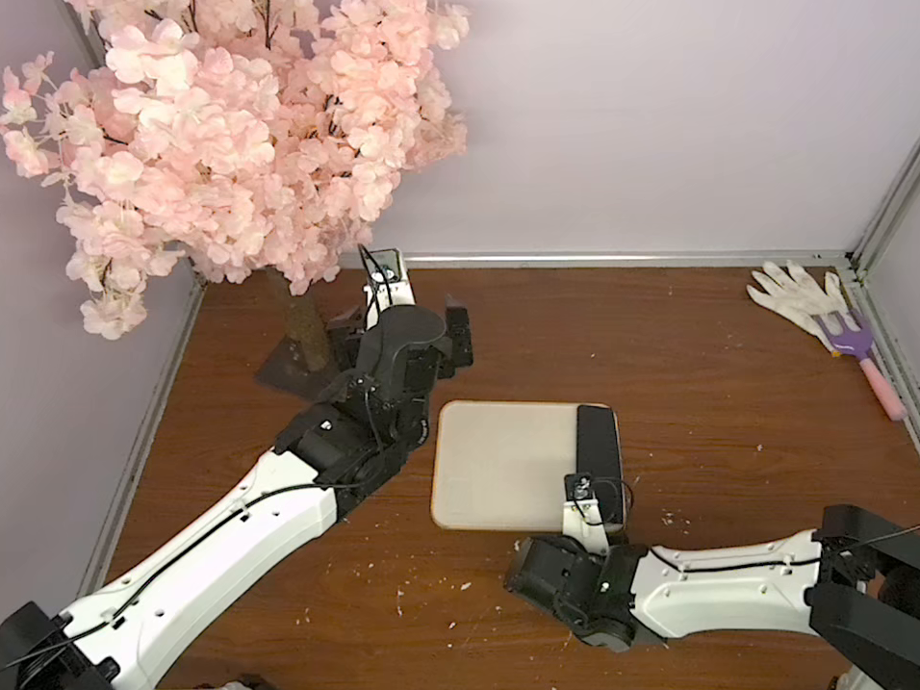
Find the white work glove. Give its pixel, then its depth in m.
(790, 295), 1.179 m
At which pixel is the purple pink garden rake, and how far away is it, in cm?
(856, 340), 111.1 cm
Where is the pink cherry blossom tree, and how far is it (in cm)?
(226, 92), 55.8 cm
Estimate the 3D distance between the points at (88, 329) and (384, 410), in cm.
42.5
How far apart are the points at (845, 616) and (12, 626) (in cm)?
51.5
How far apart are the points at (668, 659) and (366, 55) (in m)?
0.756
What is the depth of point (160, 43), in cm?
49.4
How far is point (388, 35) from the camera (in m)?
0.712
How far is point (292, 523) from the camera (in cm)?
49.9
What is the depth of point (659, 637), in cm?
61.2
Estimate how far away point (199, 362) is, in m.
1.117
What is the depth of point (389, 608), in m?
0.862
